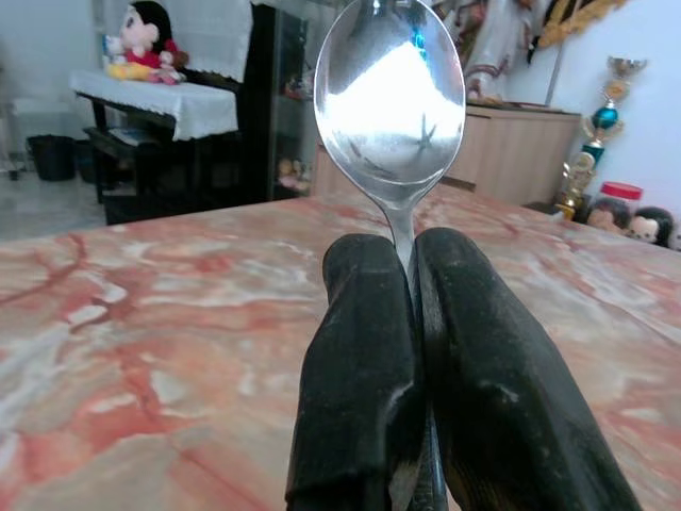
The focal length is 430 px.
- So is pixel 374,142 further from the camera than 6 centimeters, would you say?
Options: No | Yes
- Yes
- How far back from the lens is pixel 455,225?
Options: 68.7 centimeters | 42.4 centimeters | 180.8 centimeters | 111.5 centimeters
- 68.7 centimeters
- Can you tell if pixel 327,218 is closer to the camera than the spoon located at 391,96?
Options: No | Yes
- No
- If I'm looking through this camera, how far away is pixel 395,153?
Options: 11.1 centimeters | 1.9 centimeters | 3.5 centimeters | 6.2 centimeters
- 11.1 centimeters
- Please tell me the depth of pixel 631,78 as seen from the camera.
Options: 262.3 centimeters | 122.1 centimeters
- 122.1 centimeters
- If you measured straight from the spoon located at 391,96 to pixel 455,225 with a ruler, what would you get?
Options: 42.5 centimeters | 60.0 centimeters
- 60.0 centimeters
